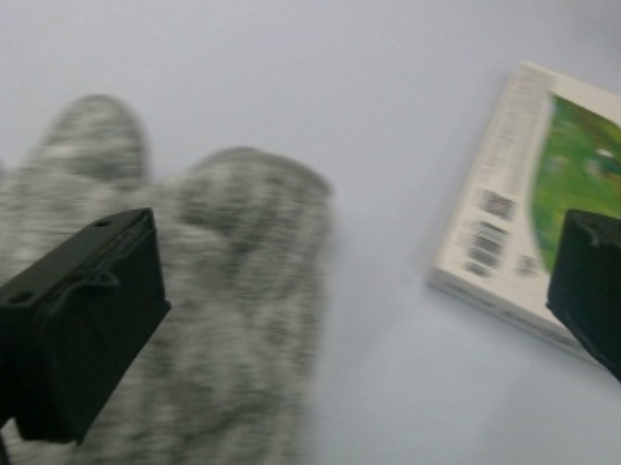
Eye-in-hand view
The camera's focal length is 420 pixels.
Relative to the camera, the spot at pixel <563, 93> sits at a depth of 26 cm.
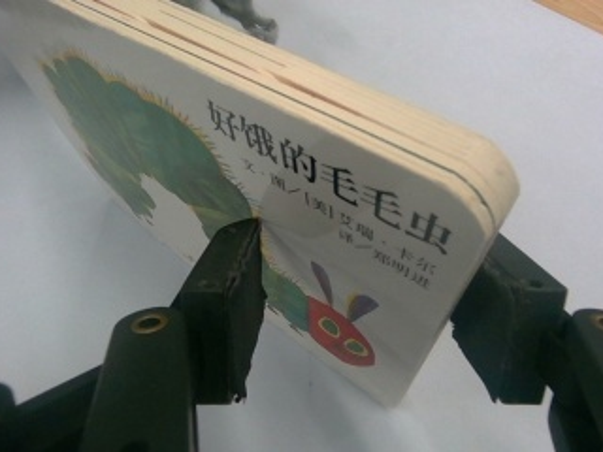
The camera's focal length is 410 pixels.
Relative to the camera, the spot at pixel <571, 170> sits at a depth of 21 cm.
